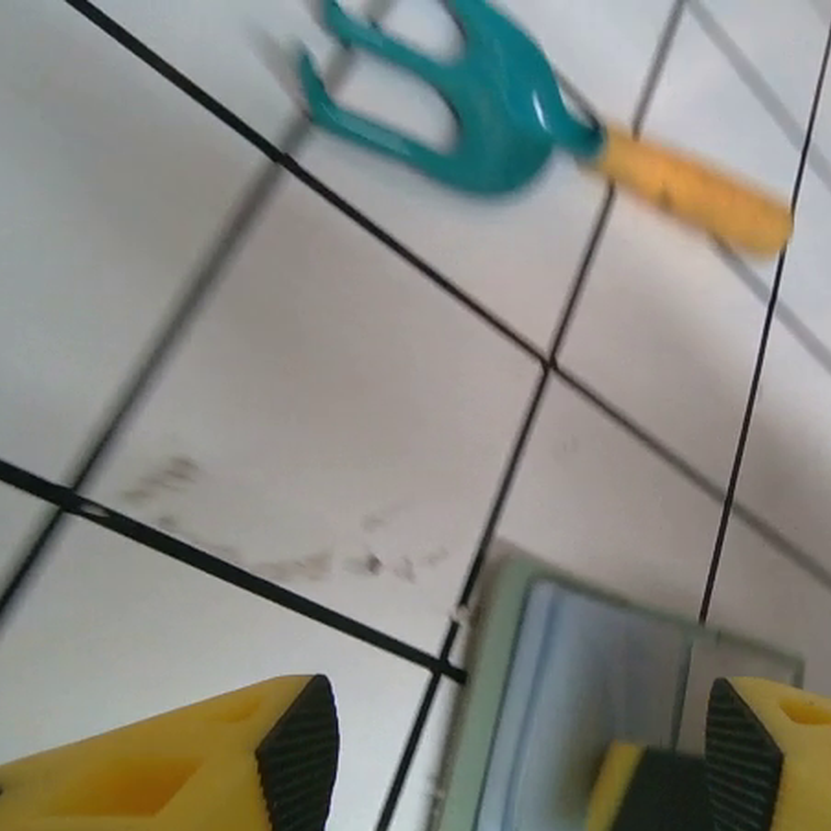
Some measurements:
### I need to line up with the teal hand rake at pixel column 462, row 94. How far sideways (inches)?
0.7 in left.

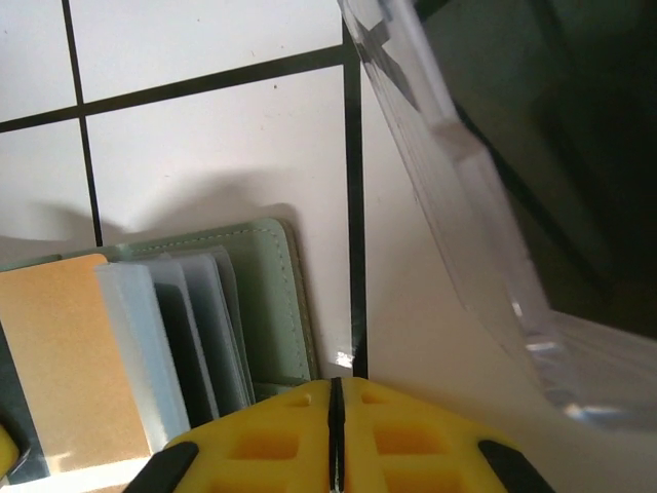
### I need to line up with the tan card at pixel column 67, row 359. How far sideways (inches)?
3.3 in left.

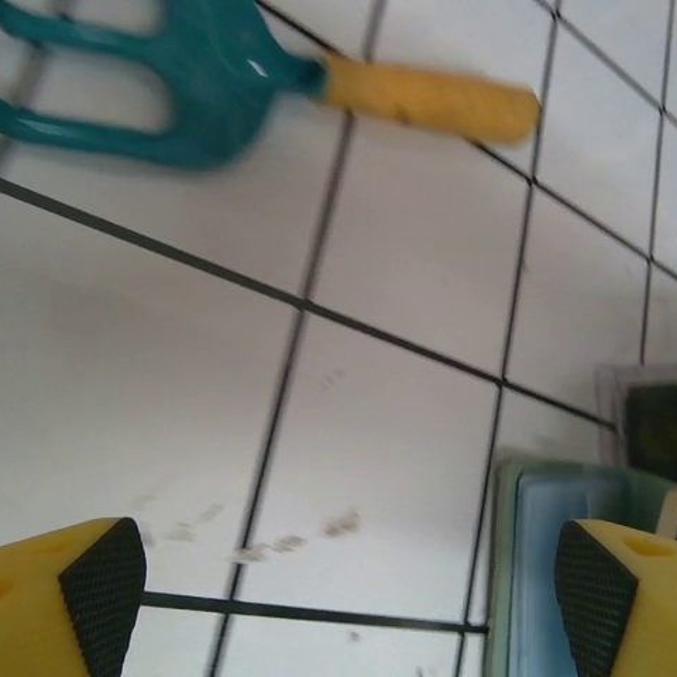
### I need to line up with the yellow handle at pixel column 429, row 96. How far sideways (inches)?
1.2 in right.

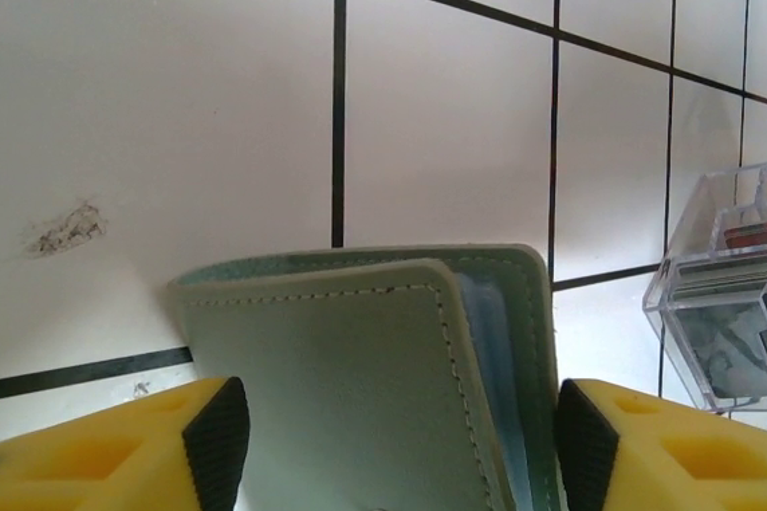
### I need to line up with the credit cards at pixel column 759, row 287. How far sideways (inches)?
6.3 in right.

